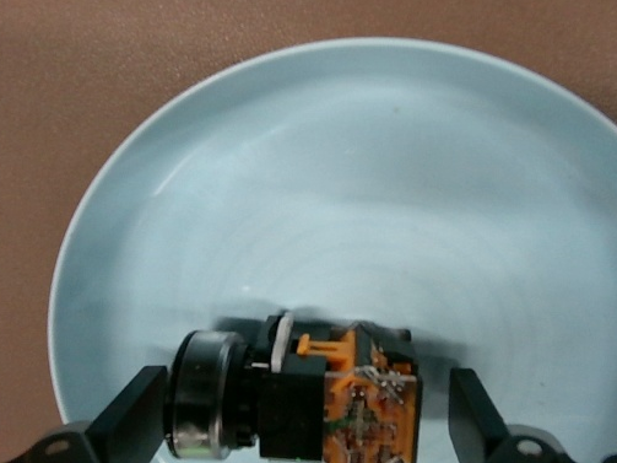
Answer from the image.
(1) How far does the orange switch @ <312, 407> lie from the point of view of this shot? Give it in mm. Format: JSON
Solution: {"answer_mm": 123}
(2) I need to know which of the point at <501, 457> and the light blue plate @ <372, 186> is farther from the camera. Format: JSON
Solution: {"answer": "light blue plate @ <372, 186>"}
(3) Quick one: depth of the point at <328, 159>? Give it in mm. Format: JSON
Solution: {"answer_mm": 133}
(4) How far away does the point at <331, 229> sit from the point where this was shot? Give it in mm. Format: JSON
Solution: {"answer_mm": 139}
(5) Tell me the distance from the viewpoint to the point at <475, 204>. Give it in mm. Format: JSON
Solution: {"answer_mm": 129}
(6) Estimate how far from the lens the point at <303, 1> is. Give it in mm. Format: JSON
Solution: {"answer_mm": 127}
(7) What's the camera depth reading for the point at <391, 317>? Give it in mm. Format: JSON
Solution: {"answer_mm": 143}
